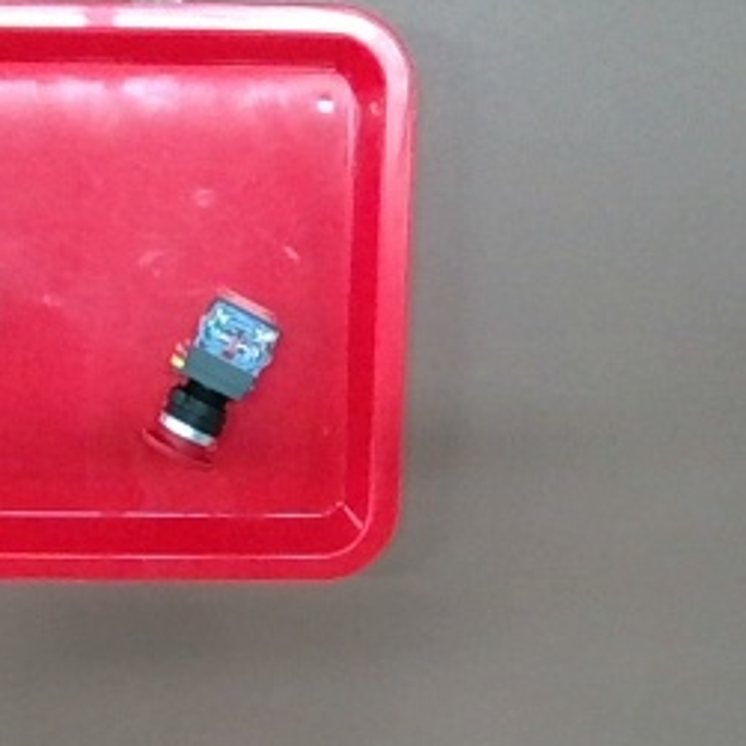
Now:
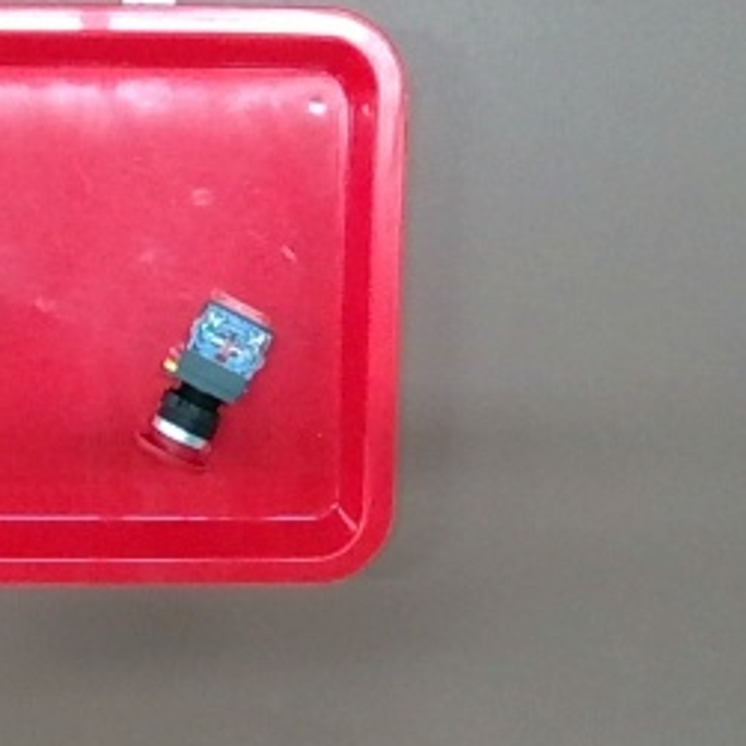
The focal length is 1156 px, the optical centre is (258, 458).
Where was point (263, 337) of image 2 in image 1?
[269, 334]
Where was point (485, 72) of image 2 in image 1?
[493, 71]
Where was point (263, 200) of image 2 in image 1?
[270, 198]
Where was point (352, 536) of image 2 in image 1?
[357, 533]
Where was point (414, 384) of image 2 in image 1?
[420, 382]
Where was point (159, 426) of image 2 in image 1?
[165, 423]
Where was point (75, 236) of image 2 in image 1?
[82, 232]
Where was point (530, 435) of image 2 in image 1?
[536, 434]
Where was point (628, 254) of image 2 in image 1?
[635, 253]
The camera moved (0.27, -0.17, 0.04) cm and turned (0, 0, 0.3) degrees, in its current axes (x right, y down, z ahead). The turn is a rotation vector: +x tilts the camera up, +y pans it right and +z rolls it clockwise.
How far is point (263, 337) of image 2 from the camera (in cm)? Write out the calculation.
Same point in image 1: (269, 334)
Lens distortion: small
Corrected for the turn = (269, 334) rotated by (0, 0, -0.3) degrees = (268, 334)
Disparity in x = 268 - 263 = 5 px, too small to triangulate
Depth: about 52.0 cm
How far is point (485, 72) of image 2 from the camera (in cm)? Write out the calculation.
Same point in image 1: (493, 71)
Lens distortion: small
Corrected for the turn = (493, 71) rotated by (0, 0, -0.3) degrees = (491, 70)
Disparity in x = 491 - 485 = 6 px, too small to triangulate
Depth: about 53.3 cm
